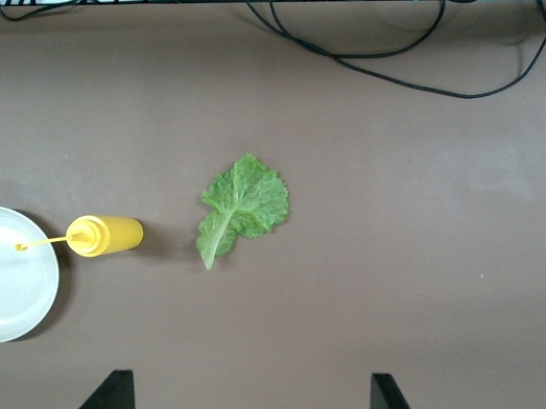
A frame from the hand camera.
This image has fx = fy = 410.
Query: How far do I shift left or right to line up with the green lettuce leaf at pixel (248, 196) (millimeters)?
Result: Left 34 mm
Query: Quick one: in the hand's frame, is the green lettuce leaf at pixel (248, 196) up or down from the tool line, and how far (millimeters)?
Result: Up 66 mm
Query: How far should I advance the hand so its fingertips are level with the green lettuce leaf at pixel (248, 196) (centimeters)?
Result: Approximately 43.6 cm
